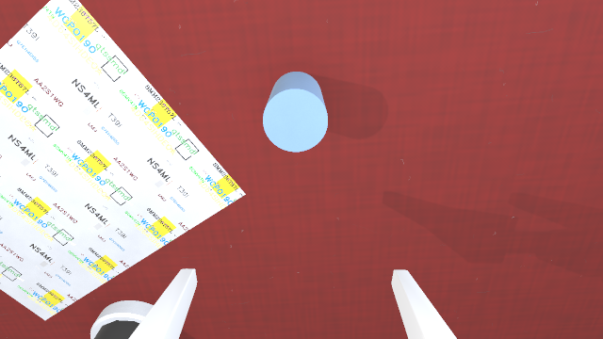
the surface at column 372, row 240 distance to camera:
0.33 m
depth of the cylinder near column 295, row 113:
0.21 m
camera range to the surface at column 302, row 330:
0.39 m
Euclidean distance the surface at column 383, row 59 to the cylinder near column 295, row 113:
0.10 m
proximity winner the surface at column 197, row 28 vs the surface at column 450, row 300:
The surface at column 197, row 28
